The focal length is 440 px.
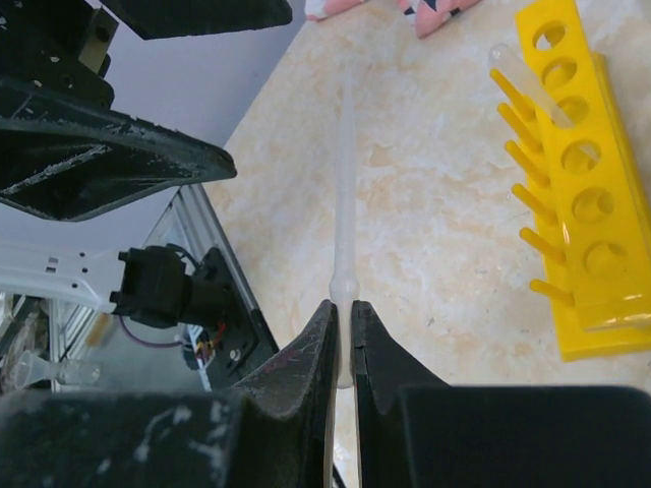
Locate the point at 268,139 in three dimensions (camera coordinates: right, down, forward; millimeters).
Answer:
(-85, -156, 670)

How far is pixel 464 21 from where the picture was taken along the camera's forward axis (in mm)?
457

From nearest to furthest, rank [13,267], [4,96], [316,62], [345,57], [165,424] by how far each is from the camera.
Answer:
[165,424] → [4,96] → [13,267] → [345,57] → [316,62]

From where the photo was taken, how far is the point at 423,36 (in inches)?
19.18

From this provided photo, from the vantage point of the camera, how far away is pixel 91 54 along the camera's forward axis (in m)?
0.18

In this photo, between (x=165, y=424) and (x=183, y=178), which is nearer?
(x=165, y=424)

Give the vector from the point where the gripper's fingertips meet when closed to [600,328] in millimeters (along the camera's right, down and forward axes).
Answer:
(134, 22, 65)

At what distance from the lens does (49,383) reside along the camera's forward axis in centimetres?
83.1

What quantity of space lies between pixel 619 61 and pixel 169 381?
0.67m

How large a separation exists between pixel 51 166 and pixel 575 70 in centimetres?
28.6

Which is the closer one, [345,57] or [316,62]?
[345,57]

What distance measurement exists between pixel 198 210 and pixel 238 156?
0.11 metres

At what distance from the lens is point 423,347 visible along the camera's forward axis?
385 mm

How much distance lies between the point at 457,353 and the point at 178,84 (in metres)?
0.61

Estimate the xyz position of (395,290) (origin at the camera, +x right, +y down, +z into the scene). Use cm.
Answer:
(6.8, 4.5, 42.4)

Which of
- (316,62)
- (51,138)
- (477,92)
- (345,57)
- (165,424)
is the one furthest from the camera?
(316,62)

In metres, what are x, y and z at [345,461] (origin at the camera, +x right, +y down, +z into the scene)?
(0.019, 0.204, 0.409)

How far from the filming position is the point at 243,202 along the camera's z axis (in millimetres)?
667

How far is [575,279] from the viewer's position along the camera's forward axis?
0.23 metres

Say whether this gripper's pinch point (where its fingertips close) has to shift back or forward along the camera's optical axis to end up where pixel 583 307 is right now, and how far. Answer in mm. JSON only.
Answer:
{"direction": "forward", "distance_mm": 71}

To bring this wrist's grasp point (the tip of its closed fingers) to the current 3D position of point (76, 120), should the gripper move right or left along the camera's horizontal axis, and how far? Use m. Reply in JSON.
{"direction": "left", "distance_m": 0.076}

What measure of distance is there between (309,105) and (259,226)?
0.18m

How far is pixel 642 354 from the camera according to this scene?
0.27 meters

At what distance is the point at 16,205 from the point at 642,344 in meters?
0.34

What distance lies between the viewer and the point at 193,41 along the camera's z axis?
2.267ft

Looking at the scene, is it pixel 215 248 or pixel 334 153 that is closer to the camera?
pixel 334 153

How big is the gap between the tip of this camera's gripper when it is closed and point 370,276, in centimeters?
30.6
